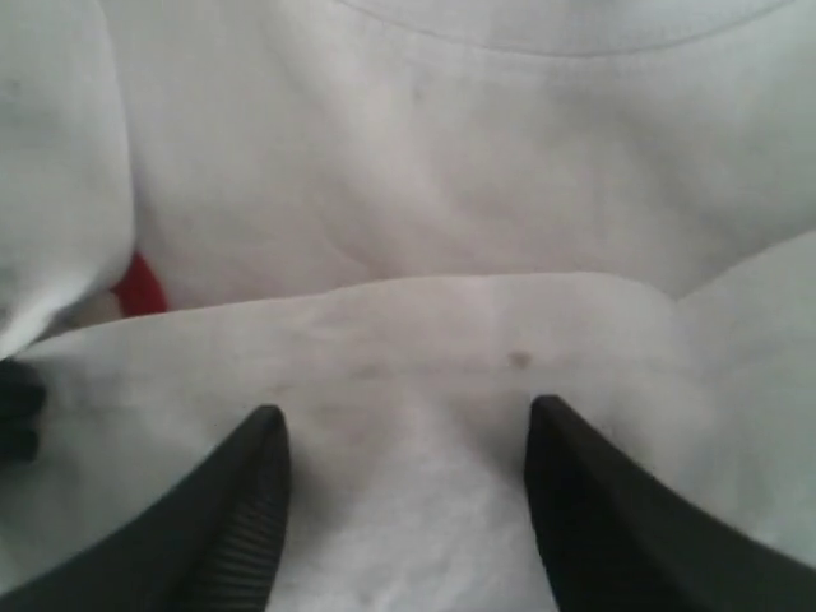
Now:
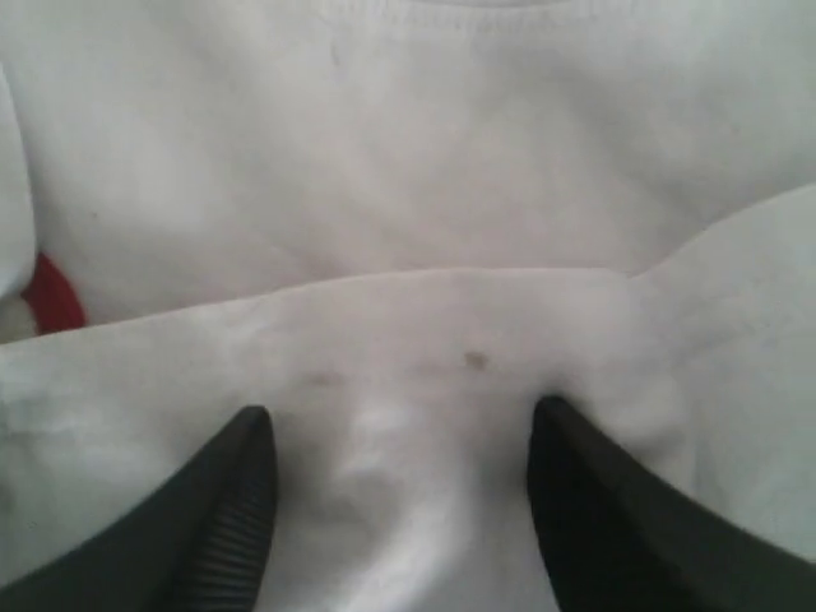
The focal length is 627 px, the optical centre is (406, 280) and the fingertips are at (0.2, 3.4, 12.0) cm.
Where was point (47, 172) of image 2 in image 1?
[146, 175]
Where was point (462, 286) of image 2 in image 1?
[508, 291]
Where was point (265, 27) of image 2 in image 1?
[354, 62]
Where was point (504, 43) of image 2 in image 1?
[571, 87]
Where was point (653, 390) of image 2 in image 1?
[689, 397]
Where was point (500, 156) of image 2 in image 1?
[559, 183]
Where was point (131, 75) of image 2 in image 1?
[228, 94]
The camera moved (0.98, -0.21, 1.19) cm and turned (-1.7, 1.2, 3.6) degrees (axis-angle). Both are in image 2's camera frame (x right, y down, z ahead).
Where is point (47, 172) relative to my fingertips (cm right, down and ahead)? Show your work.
In image 1: (146, 175)
Lens distortion: small
Corrected for the turn = (146, 175) rotated by (1.7, -1.2, -3.6) degrees = (122, 172)
Disparity in x = 122 - 47 = 75 px
Pixels from centre = 122 - 406 = -284 px
Depth = (focal length * move right - pixels from centre * move ahead) / disparity = (627 * 0.98 - (-284) * 1.19) / 75 = (614.46 - (-337.96)) / 75 = 952.42 / 75 = 12.7 cm
Right of the camera = (x - centre x) * depth / focal length = (47 - 406) * 12.7 / 627 = -7.3 cm
Down from the camera = (y - centre y) * depth / focal length = (172 - 280) * 12.7 / 627 = -2.2 cm
Offset = (right, down, depth) - fingertips = (-7.3, -2.2, 12.7) - (0.2, 3.4, 12.0) = (-7.5, -5.6, 0.7) cm
Is that point where the fingertips would close? no
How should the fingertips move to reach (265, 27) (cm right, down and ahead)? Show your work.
In image 1: (354, 62)
Lens distortion: small
Corrected for the turn = (354, 62) rotated by (1.7, -1.2, -3.6) degrees = (326, 45)
Disparity in x = 326 - 265 = 61 px
Pixels from centre = 326 - 406 = -80 px
Depth = (focal length * move right - pixels from centre * move ahead) / disparity = (627 * 0.98 - (-80) * 1.19) / 61 = (614.46 - (-95.2)) / 61 = 709.66 / 61 = 11.6 cm
Right of the camera = (x - centre x) * depth / focal length = (265 - 406) * 11.6 / 627 = -2.6 cm
Down from the camera = (y - centre y) * depth / focal length = (27 - 280) * 11.6 / 627 = -4.7 cm
Offset = (right, down, depth) - fingertips = (-2.6, -4.7, 11.6) - (0.2, 3.4, 12.0) = (-2.8, -8.1, -0.4) cm
Is that point where the fingertips would close? no
